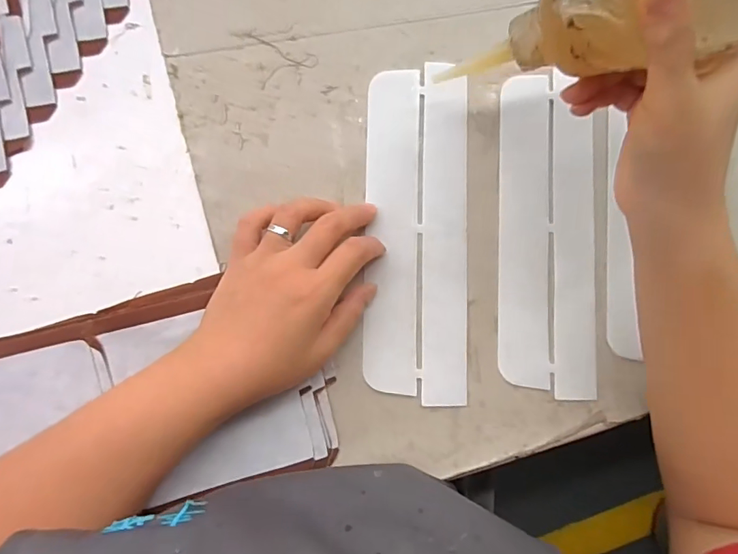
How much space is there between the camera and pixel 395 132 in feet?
1.04

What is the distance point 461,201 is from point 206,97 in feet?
0.60

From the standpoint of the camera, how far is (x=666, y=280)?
0.851ft

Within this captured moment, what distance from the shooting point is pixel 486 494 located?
49.9 centimetres

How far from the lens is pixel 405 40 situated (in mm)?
323

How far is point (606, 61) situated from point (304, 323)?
0.20 m

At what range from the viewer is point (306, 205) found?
0.27 meters

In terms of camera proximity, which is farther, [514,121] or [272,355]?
[514,121]

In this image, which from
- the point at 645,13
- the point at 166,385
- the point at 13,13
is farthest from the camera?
the point at 13,13

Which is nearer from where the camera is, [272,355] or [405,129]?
[272,355]

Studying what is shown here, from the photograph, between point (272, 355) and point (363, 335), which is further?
point (363, 335)

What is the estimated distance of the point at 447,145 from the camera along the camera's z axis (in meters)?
0.32

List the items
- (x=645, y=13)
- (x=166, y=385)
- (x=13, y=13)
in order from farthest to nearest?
(x=13, y=13)
(x=166, y=385)
(x=645, y=13)

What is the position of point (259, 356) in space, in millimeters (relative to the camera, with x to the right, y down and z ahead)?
(-58, 43, 248)

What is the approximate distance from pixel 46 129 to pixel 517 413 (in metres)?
0.35

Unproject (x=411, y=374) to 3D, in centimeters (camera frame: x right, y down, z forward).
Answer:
(2.7, 6.4, 30.4)

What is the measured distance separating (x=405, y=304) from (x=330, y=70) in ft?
0.54

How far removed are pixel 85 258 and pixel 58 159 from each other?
6.4 centimetres

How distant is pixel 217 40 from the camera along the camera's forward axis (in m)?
0.30

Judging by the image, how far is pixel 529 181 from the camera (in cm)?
32.8

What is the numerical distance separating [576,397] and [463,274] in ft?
0.37

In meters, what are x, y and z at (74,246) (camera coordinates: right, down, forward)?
(-0.183, -0.019, 0.285)

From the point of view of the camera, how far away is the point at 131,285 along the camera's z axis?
29.1cm
